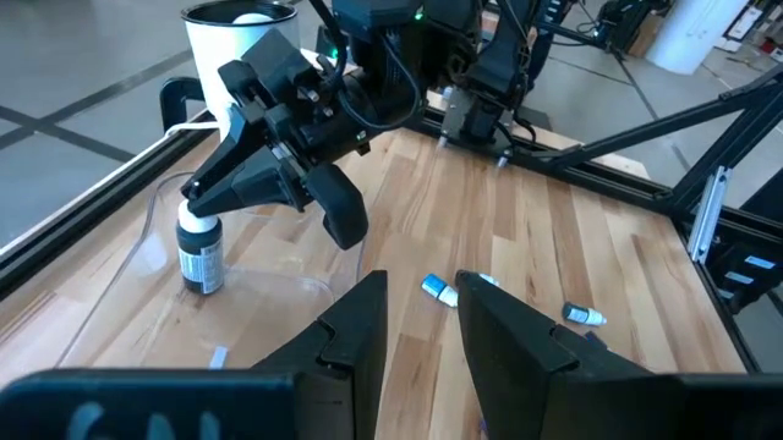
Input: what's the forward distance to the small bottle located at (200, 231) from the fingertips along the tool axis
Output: 194 mm
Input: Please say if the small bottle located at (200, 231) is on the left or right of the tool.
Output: Left
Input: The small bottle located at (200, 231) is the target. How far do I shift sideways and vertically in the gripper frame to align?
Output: 164 mm to the left, 57 mm down
